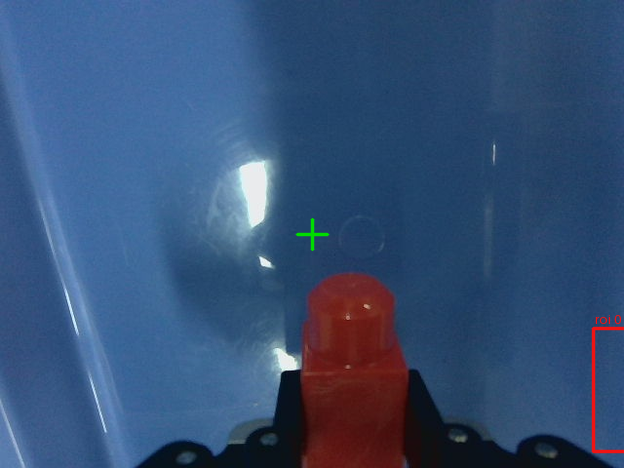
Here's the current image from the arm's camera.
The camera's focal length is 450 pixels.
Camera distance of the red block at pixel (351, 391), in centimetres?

13.0

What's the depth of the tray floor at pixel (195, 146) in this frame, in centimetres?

14.8

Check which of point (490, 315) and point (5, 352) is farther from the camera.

point (490, 315)

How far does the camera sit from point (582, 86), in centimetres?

14.8

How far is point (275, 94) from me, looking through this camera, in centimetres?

14.5

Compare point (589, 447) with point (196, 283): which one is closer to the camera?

point (196, 283)

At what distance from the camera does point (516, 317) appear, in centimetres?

16.9

